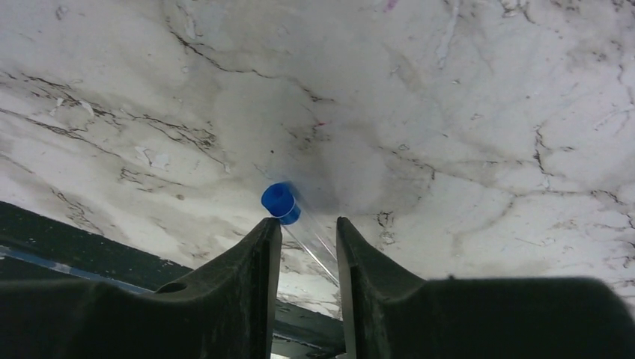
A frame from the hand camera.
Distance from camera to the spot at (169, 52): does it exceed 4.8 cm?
yes
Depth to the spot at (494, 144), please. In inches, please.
4.7 in
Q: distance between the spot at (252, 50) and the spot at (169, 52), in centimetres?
2.7 cm
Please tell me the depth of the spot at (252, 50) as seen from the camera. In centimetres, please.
10.0 cm
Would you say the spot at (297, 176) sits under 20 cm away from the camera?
yes
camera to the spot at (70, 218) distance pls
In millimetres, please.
178 mm
